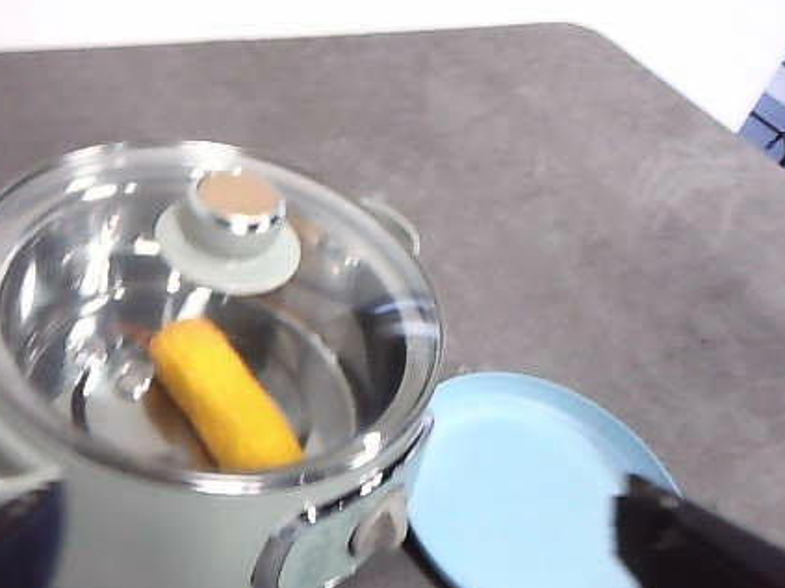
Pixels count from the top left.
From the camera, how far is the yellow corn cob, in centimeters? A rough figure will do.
Roughly 44 centimeters

